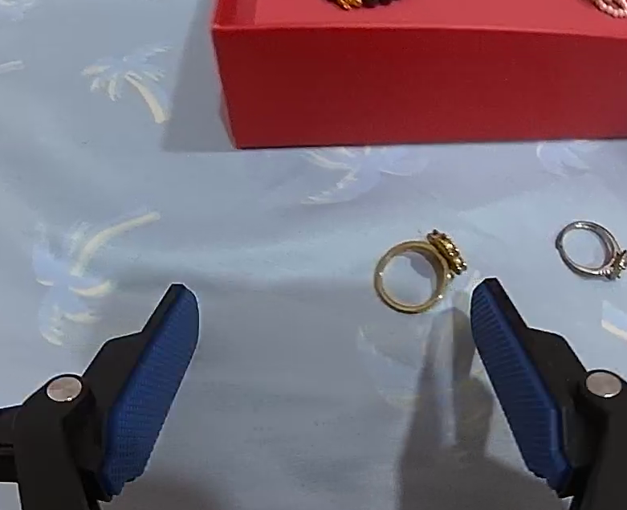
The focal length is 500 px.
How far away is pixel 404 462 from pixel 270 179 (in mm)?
94

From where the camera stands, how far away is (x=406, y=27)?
0.12 metres

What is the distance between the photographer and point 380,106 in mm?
143

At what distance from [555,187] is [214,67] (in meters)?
0.14

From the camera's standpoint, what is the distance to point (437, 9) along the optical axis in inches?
7.97

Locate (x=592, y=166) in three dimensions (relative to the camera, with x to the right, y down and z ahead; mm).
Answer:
(100, -28, 155)

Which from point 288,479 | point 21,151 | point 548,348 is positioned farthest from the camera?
point 21,151

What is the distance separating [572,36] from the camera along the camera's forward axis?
0.388 feet

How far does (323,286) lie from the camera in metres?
0.14

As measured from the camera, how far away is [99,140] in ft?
0.54

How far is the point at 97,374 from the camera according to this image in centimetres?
8.4

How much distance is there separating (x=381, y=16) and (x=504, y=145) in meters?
0.09

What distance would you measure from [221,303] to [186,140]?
0.06m

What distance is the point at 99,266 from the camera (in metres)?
0.14

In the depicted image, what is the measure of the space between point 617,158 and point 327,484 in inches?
5.87

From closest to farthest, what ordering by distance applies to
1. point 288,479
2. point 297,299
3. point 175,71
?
point 288,479
point 297,299
point 175,71

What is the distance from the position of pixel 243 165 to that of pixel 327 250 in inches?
1.67

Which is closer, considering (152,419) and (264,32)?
(152,419)

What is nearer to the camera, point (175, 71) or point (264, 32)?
point (264, 32)

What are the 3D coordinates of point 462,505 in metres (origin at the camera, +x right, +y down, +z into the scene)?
(0.035, 0.063, 0.106)

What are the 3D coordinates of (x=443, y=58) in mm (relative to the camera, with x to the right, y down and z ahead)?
(37, -54, 127)

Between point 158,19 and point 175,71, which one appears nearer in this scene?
point 175,71

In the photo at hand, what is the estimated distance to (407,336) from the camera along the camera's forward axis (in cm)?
12.8
